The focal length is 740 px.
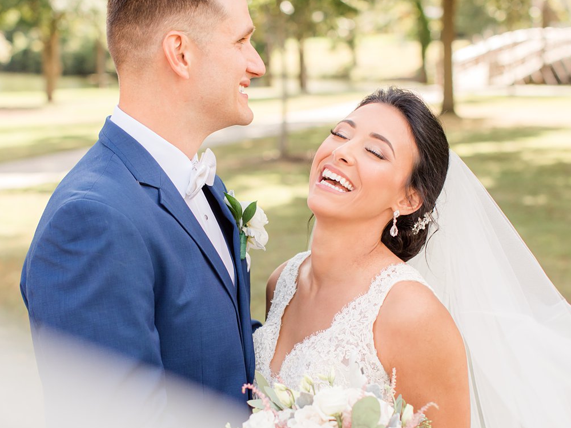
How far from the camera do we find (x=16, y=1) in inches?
1253

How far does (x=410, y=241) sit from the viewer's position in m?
3.24

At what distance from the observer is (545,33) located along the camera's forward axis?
37.9 m

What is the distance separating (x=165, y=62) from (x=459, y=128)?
726 inches

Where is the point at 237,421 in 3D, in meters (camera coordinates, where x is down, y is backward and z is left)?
(0.71, -2.50, 0.17)

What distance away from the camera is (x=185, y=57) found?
256cm

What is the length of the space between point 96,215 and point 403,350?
1.23 m

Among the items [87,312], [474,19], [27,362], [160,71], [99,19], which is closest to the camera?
[87,312]

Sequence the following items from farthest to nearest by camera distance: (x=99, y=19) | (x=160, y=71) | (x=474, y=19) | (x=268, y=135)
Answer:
(x=474, y=19), (x=99, y=19), (x=268, y=135), (x=160, y=71)

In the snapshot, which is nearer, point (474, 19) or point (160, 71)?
point (160, 71)

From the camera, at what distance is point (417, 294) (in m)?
2.79

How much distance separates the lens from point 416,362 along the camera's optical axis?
265 cm

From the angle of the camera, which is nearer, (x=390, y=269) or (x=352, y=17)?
(x=390, y=269)

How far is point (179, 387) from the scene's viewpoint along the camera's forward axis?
2.27 meters

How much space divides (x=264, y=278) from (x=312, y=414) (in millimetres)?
6180

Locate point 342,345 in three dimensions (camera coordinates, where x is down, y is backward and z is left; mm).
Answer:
(505, -2833, -217)

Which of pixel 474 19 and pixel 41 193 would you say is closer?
pixel 41 193

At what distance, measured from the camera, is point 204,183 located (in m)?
2.71

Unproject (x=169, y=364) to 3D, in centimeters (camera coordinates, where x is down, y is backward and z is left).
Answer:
(47, -229, 37)

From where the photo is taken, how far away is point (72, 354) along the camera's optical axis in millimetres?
2063

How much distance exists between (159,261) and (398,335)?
98 centimetres

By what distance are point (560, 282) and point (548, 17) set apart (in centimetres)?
4198

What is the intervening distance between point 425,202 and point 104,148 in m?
1.34
